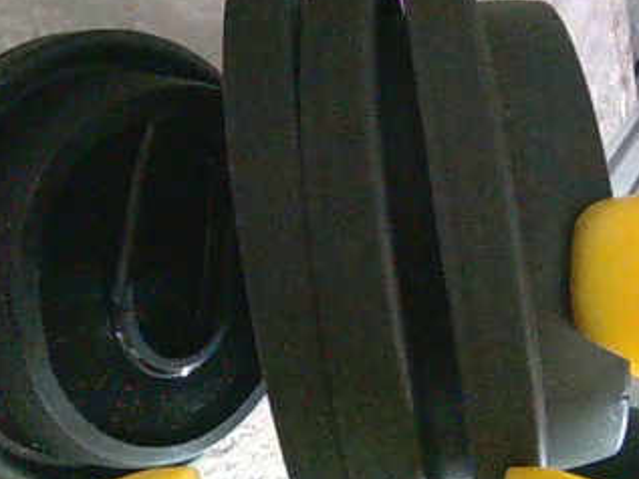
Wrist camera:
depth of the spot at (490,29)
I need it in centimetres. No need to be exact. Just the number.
10
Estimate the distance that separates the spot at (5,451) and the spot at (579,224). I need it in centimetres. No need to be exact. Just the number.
10
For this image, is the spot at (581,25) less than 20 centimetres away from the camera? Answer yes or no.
no
